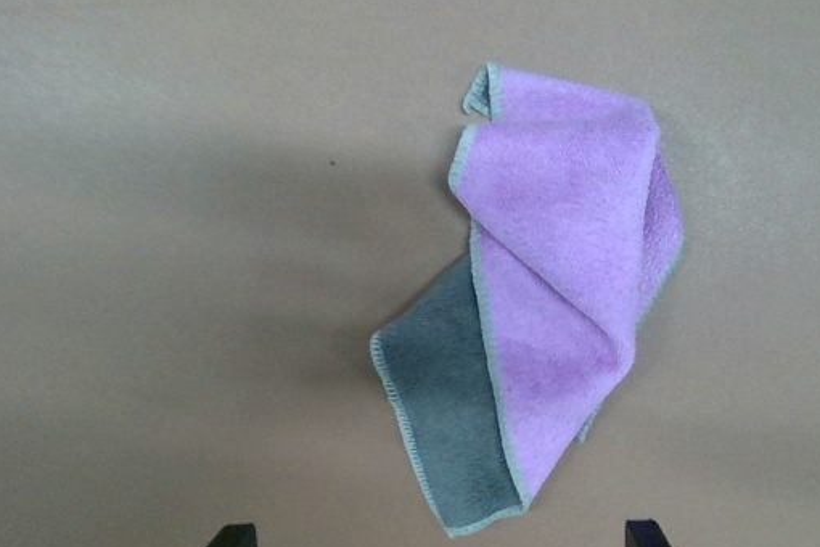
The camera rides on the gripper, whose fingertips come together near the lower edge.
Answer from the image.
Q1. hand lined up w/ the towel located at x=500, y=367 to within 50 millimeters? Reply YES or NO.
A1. YES

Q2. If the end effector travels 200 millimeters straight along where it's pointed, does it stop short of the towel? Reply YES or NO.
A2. NO

